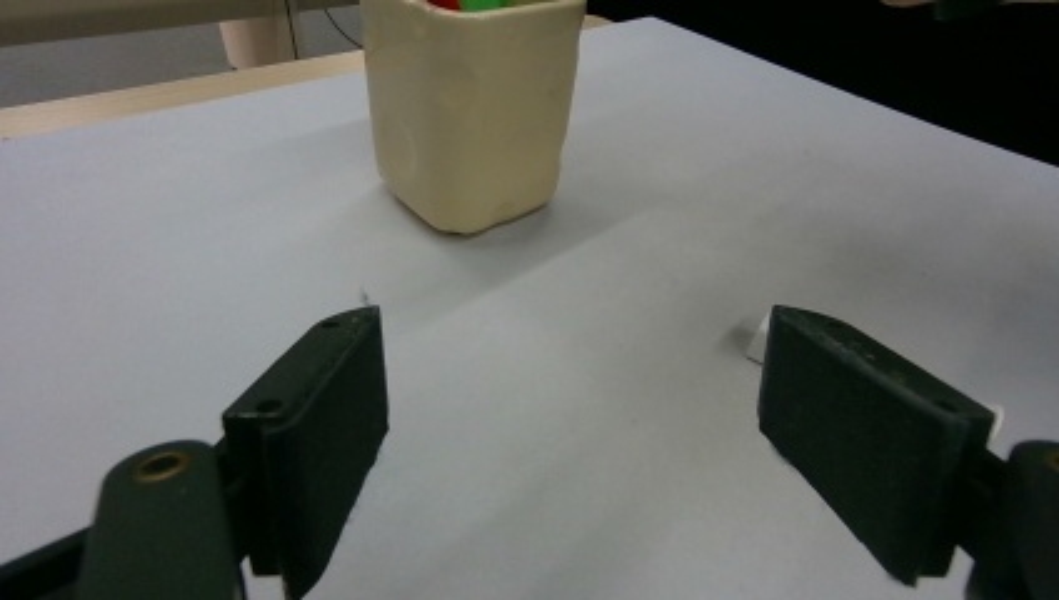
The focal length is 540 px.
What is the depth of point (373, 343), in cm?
8.9
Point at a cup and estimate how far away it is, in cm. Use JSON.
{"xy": [475, 106], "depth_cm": 22.9}
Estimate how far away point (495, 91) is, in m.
0.230
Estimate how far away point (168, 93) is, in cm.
42.0
